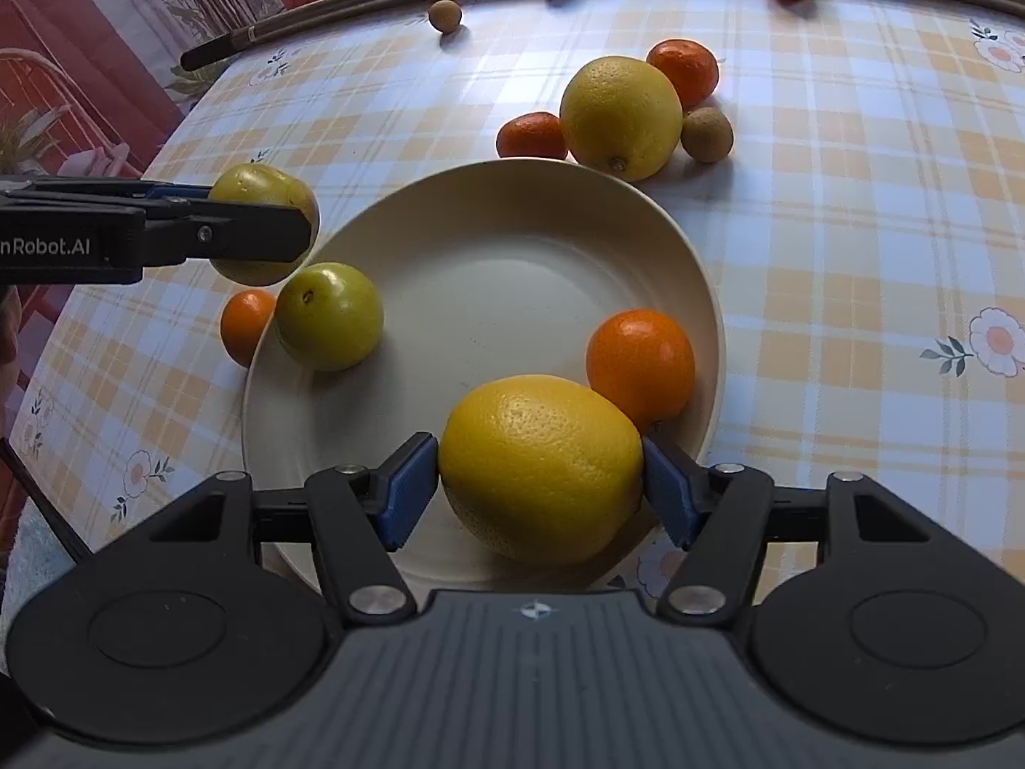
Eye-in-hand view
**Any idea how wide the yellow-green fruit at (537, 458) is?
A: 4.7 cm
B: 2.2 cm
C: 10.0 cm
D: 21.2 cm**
A

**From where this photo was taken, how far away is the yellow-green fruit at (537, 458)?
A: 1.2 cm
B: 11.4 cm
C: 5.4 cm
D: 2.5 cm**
B

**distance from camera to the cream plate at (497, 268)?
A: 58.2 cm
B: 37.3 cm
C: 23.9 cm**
C

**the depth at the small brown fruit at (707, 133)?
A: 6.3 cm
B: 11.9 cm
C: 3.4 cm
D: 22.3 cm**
D

